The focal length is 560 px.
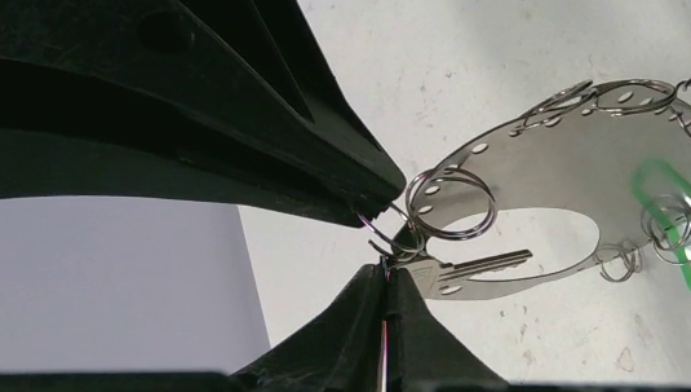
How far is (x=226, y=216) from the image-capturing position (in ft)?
3.087

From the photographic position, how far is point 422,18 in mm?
426

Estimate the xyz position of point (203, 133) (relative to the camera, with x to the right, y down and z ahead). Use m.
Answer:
(-0.030, -0.013, 0.125)

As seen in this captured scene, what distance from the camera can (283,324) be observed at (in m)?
0.738

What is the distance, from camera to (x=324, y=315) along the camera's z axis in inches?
4.18

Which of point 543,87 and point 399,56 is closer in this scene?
point 543,87

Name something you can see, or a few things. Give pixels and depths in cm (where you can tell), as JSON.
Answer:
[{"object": "tabletop", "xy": [482, 1], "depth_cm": 36.4}, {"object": "small silver key", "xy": [479, 269]}, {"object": "green tag", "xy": [687, 236], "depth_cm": 23.4}, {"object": "keyring", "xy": [559, 158]}, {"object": "split ring", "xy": [451, 202]}]

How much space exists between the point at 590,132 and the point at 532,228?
199 millimetres

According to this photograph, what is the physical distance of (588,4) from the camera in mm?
287

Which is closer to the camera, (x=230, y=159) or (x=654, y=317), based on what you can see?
(x=230, y=159)

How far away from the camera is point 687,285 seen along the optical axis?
24.2 centimetres

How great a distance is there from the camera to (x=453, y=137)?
1.309ft

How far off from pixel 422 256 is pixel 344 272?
42.6cm

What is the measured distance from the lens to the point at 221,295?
85.8 cm

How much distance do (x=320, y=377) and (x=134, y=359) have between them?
29.90 inches

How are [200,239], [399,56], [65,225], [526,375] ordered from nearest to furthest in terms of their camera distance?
[526,375]
[399,56]
[65,225]
[200,239]

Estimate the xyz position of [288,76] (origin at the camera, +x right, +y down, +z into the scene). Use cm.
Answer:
(-1.3, -2.7, 13.0)

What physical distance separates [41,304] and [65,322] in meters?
0.037
